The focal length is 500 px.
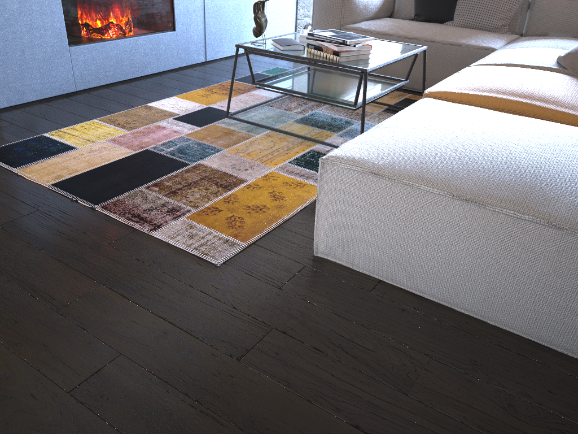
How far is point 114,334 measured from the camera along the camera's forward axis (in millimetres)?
1288

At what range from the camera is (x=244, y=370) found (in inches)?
47.5

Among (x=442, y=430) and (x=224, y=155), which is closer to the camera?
(x=442, y=430)

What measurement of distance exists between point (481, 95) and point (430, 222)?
0.96m

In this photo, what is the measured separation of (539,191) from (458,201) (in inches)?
8.1

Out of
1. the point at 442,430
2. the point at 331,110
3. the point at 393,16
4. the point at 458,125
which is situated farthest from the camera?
the point at 393,16

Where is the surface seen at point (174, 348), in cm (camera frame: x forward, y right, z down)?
(126, -29, 32)

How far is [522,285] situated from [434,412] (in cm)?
40

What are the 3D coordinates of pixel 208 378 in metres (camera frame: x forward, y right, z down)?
(1.18, -0.19, 0.37)

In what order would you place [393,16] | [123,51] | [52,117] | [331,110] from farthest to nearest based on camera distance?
[393,16], [123,51], [331,110], [52,117]

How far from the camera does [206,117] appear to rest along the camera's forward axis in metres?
2.80

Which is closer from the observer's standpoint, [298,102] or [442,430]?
[442,430]

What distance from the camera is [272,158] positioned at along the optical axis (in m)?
2.33

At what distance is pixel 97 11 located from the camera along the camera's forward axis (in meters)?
3.06

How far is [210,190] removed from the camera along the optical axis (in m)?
2.01

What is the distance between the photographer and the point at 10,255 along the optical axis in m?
1.57

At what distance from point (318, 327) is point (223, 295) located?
30 cm

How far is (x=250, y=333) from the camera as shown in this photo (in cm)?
132

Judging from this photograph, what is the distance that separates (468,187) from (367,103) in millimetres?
1312

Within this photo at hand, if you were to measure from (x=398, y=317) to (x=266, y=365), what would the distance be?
41cm

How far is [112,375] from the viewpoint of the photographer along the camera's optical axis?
1172 mm

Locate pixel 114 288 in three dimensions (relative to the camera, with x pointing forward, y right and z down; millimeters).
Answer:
(1453, -507, 198)

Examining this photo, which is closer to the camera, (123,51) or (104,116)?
(104,116)
